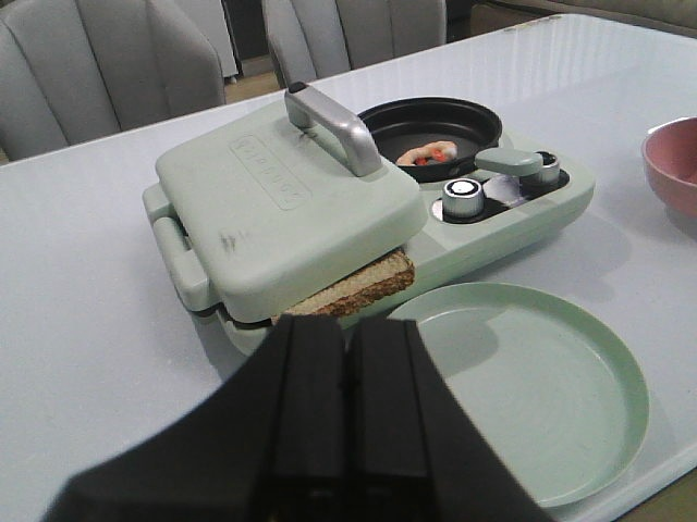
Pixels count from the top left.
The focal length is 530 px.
depth of the spot at (633, 45)
Answer:
Around 91.6 cm.
The spot at (671, 454) — depth?
Answer:
32.7 cm, roughly.
Find the distance between the spot at (216, 493) and the camera.
Answer:
The camera is 6.1 cm from the spot at (216, 493).
How much farther away does the spot at (174, 91) sit than the spot at (34, 307)?
Answer:
Something like 72.3 cm.
